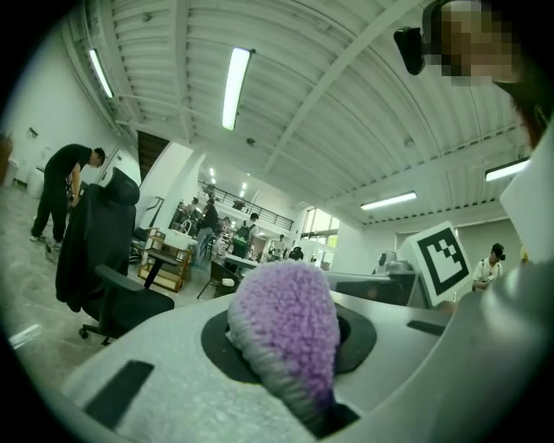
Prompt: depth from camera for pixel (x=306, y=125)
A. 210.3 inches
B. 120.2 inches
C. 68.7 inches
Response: C

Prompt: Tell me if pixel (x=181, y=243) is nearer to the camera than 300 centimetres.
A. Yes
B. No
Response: A

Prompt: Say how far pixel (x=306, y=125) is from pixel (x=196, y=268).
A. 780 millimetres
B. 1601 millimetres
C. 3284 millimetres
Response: C

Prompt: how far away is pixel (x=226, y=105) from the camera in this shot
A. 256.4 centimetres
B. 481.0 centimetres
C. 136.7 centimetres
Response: C

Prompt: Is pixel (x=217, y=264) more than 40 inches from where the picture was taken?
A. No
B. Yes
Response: B

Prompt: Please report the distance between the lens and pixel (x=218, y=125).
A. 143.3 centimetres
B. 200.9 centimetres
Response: B

